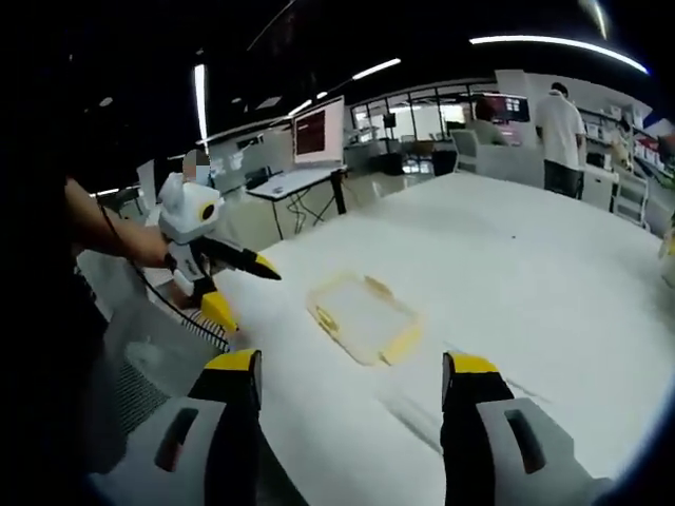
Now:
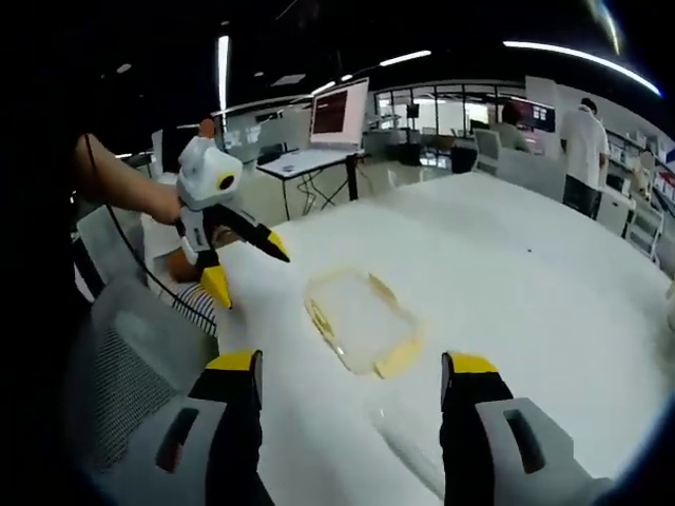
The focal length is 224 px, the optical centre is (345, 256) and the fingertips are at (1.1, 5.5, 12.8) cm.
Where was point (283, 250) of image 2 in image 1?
[273, 269]
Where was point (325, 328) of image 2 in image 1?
[331, 327]
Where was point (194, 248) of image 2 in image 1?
[189, 278]
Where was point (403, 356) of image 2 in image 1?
[405, 343]
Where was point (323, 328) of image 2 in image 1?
[329, 327]
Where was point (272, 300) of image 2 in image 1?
[276, 313]
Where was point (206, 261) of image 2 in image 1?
[203, 289]
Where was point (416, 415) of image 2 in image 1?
[423, 393]
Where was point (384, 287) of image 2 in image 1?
[380, 285]
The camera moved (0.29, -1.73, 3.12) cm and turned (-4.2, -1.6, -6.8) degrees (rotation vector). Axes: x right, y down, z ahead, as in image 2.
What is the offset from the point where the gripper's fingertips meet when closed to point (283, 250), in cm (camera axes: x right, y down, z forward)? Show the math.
Match in image 1: (273, 269)
Lens distortion: small
With the camera's turn undone = (273, 269) rotated by (4.2, 1.6, 6.8) degrees = (280, 244)
Shift in y = 244 − 250 = -6 px, too small to triangulate
Depth ≈ 31.0 cm
Right of the camera ≈ -8.9 cm
Down from the camera ≈ -0.9 cm
From the fingertips = (right, down, depth) − fingertips = (-8.9, -0.9, 31.0) − (1.1, 5.5, 12.8) = (-10.0, -6.4, 18.2) cm
Between the fingers? no
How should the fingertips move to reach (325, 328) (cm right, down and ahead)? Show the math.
Match in image 1: (331, 327)
Lens distortion: small
With the camera's turn undone = (331, 327) rotated by (4.2, 1.6, 6.8) degrees = (330, 308)
Shift in y = 308 − 328 = -20 px
Pixels from centre = 308 − 256 = 52 px
Depth = (focal length × move down − pixels from centre × move ahead) ÷ shift = (224 × (-1.73) − 52 × 3.12) ÷ (-20) = (-387.52 − 162.24) ÷ (-20) = -549.76 ÷ (-20) = 27.5 cm
Right of the camera ≈ -2.6 cm
Down from the camera ≈ 9.1 cm
From the fingertips = (right, down, depth) − fingertips = (-2.6, 9.1, 27.5) − (1.1, 5.5, 12.8) = (-3.7, 3.6, 14.7) cm
Between the fingers? no
